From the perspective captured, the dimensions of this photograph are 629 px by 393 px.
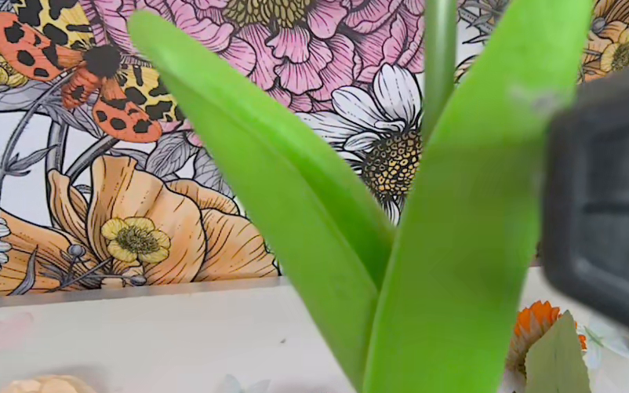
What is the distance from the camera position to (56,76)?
1.580 ft

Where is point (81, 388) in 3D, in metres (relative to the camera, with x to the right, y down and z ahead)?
(-0.170, 0.139, 0.449)

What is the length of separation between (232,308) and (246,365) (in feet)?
0.232

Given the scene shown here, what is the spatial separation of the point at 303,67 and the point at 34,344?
0.328 m

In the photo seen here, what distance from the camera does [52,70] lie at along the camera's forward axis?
1.573 ft

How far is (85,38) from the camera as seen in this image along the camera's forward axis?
1.535ft

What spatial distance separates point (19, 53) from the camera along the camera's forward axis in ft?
1.544

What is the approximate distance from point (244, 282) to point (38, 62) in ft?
0.845

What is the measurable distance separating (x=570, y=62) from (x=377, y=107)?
0.465m

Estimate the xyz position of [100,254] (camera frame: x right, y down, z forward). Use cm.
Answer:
(-19.9, 5.5, 57.8)

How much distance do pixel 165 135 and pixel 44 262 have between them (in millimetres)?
175

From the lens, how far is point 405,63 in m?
0.498

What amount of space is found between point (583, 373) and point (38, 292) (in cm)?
53.0

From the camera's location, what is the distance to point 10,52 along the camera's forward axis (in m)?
0.470

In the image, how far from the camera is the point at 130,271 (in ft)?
1.945

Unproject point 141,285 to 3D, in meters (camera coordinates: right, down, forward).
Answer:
(-0.171, 0.089, 0.604)

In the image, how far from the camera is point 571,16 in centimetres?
6.1

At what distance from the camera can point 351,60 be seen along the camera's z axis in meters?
0.490
